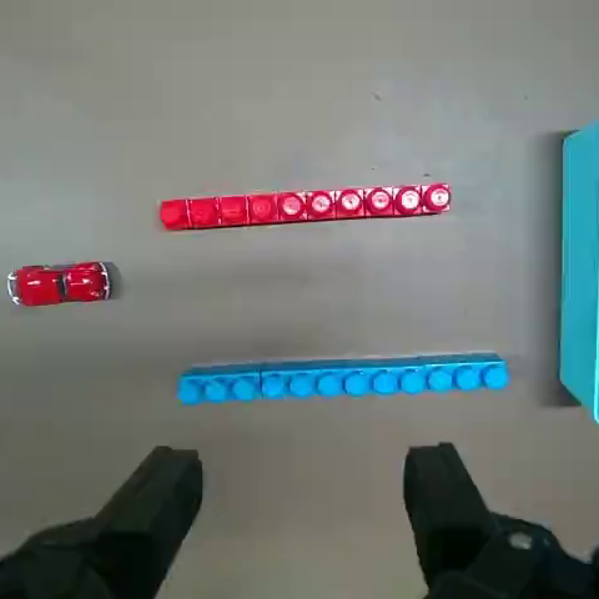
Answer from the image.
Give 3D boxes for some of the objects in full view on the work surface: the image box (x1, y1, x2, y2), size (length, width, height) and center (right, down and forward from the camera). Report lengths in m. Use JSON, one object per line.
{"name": "red toy car", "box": [7, 262, 111, 306], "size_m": [0.113, 0.043, 0.040], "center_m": [-0.275, -0.019, 0.576]}
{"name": "blue block strip", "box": [177, 354, 509, 404], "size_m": [0.370, 0.036, 0.055], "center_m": [0.050, 0.089, 0.563]}

